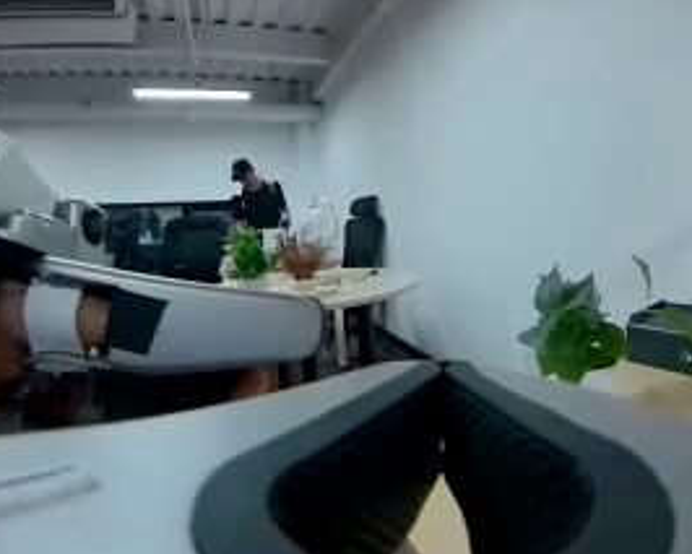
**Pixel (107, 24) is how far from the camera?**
Depth: 2.53 m.

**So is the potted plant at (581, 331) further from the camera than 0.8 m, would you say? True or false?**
False.

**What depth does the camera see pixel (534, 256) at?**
1.45 m, roughly.

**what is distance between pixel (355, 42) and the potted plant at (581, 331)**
About 3.20 m apart.

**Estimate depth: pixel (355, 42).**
About 2.90 m from the camera.

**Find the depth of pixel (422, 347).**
About 2.57 m from the camera.

